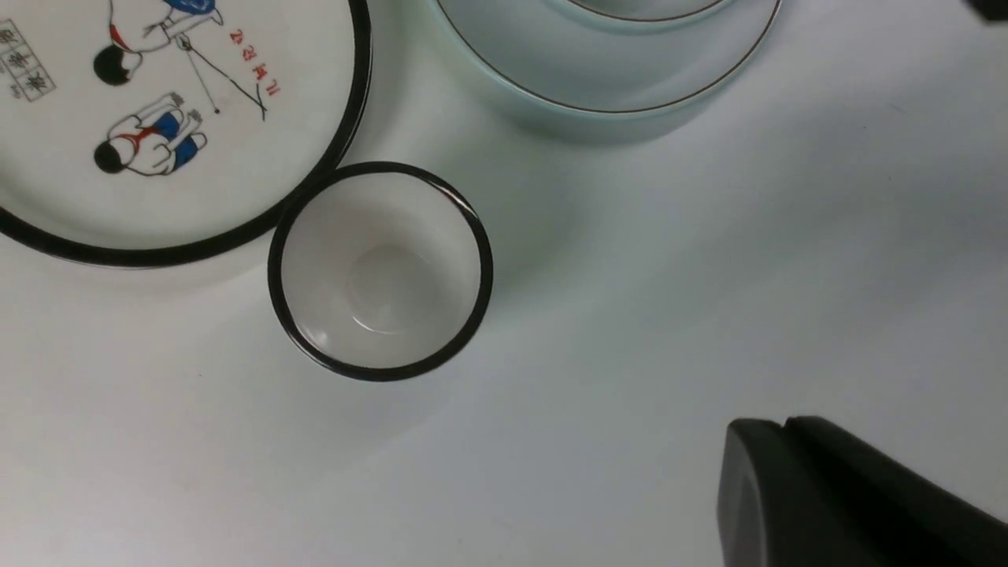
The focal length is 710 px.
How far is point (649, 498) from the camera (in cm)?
32.7
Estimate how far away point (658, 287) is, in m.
0.339
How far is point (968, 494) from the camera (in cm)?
34.9
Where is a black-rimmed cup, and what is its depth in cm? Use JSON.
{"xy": [379, 250], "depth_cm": 31.4}
